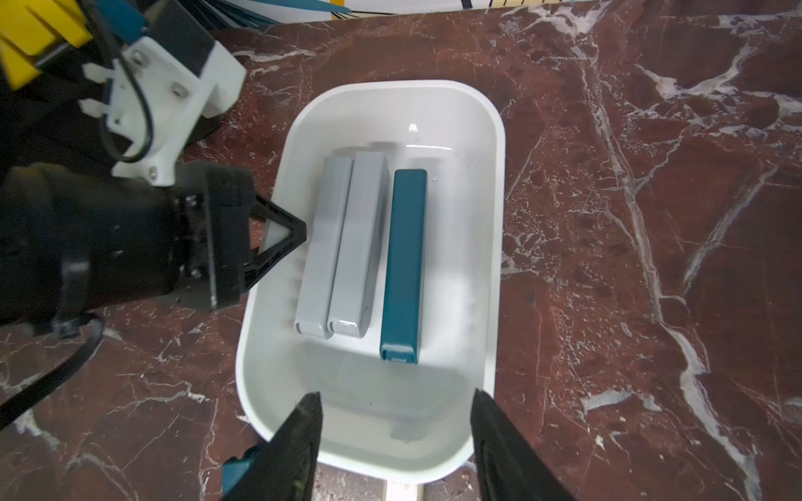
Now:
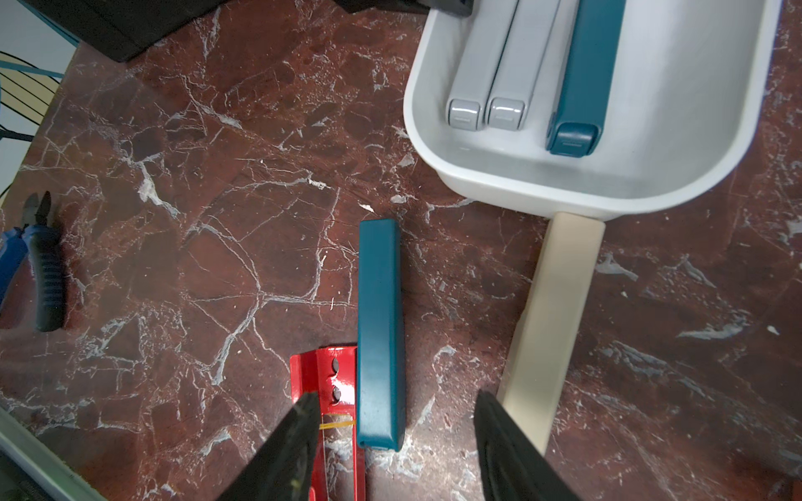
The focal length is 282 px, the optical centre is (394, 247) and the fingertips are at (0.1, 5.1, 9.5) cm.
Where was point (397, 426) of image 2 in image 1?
out of view
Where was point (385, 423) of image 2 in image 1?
out of view
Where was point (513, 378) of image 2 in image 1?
out of view
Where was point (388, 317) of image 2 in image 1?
out of view
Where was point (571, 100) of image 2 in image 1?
[389, 325]
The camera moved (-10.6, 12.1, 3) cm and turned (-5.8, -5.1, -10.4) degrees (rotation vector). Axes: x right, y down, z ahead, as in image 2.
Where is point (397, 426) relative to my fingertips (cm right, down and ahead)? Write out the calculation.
Same point in image 1: out of view, so can't triangulate
Depth ≈ 17.7 cm
Right of the camera ≈ 0.2 cm
Down from the camera ≈ 10.5 cm
From the fingertips = (right, down, depth) − fingertips = (0.2, 10.5, 17.7) − (0.1, 5.1, 9.5) = (0.1, 5.4, 8.2) cm
If I closed now, would that point be between the fingertips? no
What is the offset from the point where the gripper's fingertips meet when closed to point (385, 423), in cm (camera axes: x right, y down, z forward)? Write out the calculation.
Same point in image 1: out of view, so can't triangulate
Depth ≈ 17.5 cm
Right of the camera ≈ -0.5 cm
Down from the camera ≈ 10.2 cm
From the fingertips = (right, down, depth) − fingertips = (-0.5, 10.2, 17.5) − (0.1, 5.1, 9.5) = (-0.6, 5.1, 8.0) cm
If I closed now, would that point be between the fingertips? no
